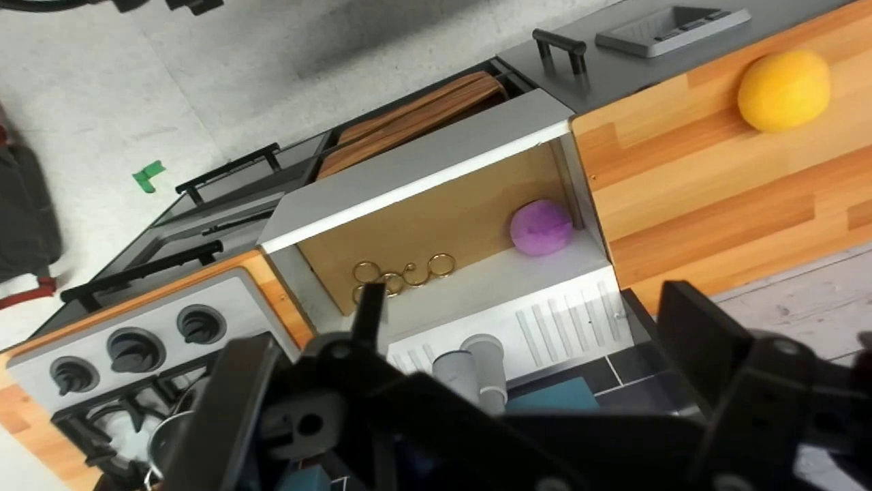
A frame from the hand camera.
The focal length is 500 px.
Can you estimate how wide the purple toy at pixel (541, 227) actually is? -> 2.9 inches
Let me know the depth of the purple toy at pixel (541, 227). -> 22.9 inches
